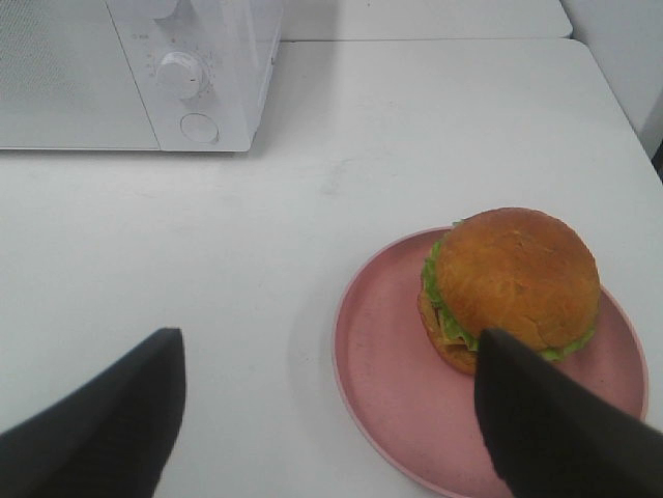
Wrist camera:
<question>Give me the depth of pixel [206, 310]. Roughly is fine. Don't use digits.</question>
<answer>Four hundred nineteen millimetres</answer>
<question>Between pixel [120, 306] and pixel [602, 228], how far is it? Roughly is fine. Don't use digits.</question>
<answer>Four hundred twenty millimetres</answer>
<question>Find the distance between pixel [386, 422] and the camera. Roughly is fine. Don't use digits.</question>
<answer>Three hundred forty-four millimetres</answer>
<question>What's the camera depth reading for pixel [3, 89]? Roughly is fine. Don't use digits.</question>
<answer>Four hundred eighty-nine millimetres</answer>
